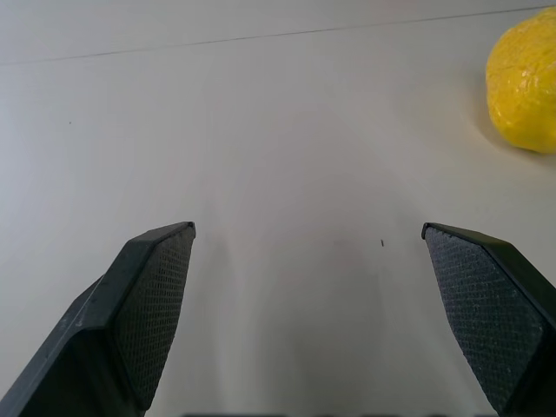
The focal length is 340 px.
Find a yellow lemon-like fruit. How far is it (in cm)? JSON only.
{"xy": [522, 60], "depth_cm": 14.3}
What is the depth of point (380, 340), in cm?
10.6
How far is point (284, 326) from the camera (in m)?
0.113
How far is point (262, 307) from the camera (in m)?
0.117
